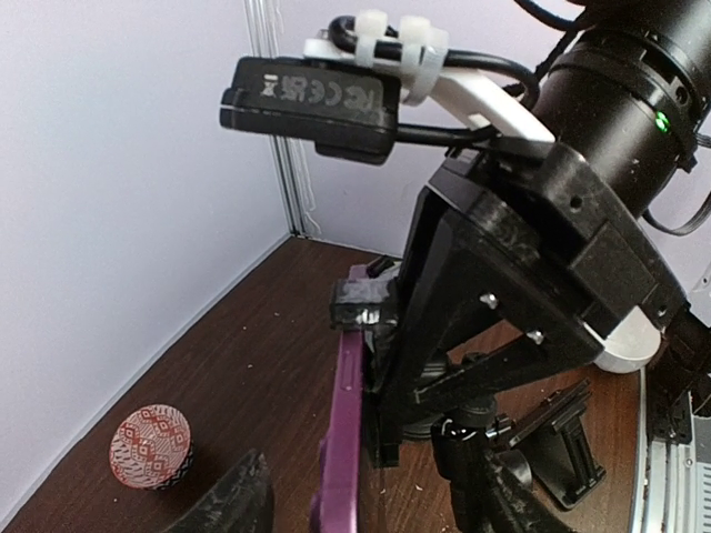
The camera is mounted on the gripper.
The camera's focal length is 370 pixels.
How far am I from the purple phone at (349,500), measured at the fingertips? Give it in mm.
29

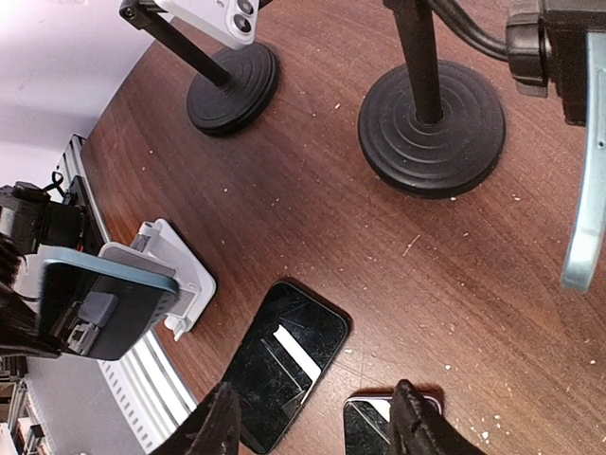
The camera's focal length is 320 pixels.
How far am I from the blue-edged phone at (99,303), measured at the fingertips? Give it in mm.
116

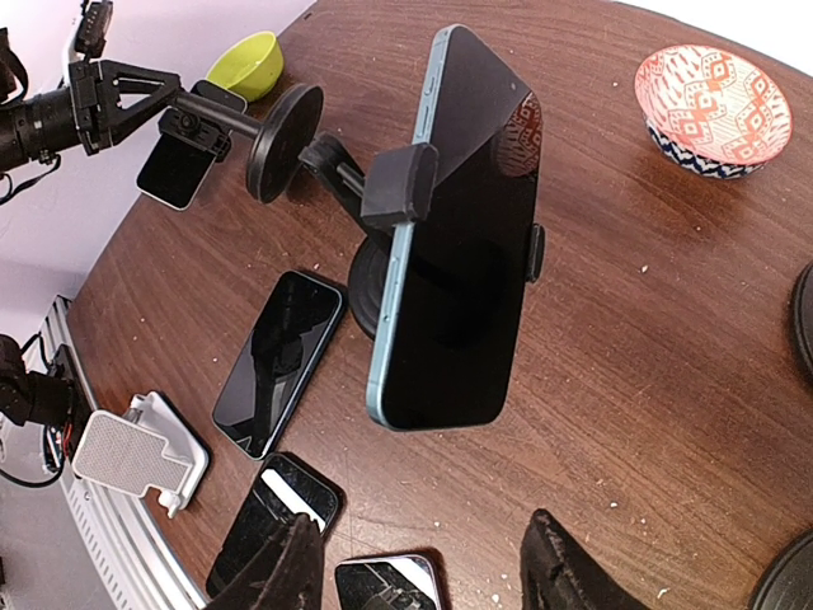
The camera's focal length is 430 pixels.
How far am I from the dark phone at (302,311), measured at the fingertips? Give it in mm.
259

